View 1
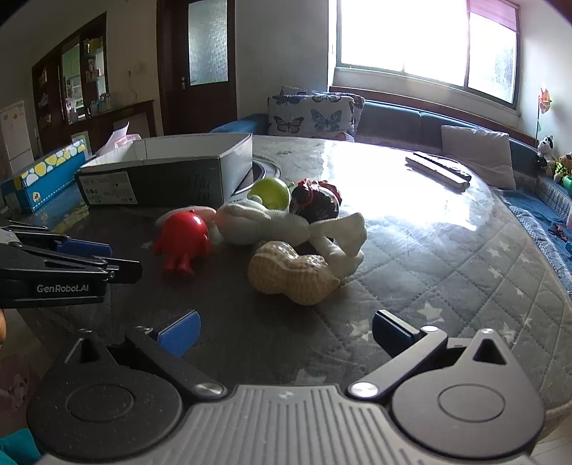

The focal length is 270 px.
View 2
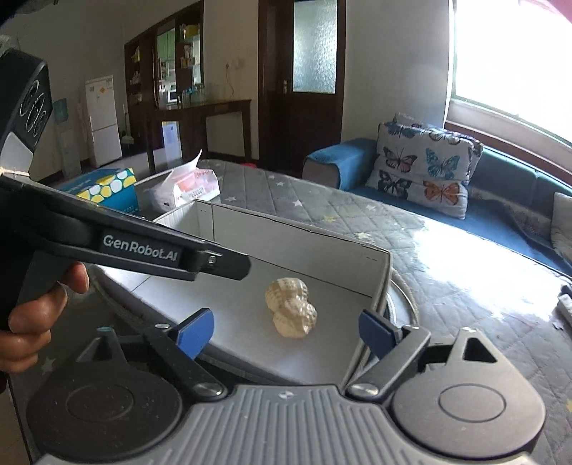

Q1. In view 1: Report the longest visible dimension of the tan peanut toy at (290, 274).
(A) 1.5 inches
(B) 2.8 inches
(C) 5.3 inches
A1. B

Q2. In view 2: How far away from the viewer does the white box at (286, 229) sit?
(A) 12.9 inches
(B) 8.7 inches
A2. A

